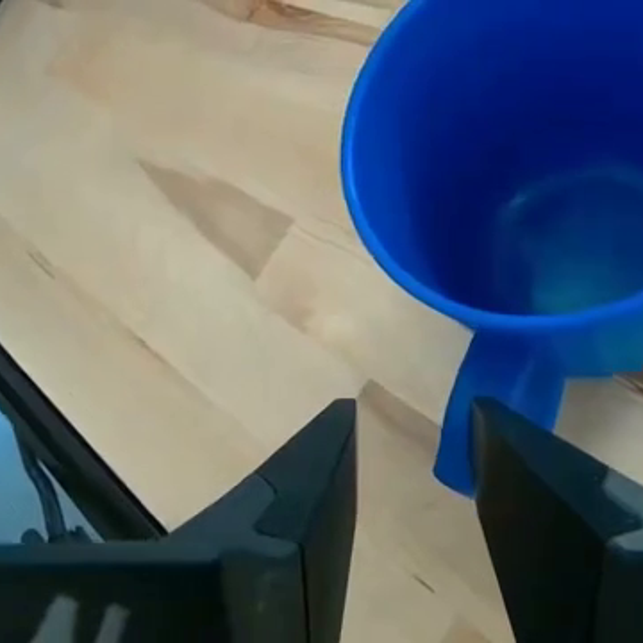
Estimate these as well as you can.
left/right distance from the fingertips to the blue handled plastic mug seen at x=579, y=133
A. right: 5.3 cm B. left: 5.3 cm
A. right: 5.3 cm
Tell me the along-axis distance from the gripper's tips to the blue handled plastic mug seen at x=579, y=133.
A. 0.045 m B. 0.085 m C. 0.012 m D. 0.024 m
B. 0.085 m
